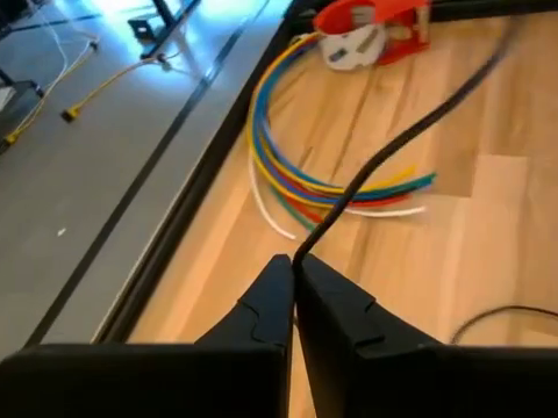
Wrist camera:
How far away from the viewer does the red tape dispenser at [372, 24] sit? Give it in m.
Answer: roughly 0.454 m
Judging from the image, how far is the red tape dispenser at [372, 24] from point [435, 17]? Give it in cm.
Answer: roughly 10.7 cm
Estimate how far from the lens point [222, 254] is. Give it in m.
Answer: roughly 0.384 m
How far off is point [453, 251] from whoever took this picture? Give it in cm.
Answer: roughly 32.0 cm
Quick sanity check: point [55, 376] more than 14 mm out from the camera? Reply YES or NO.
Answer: YES
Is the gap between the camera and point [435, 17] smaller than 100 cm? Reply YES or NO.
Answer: YES
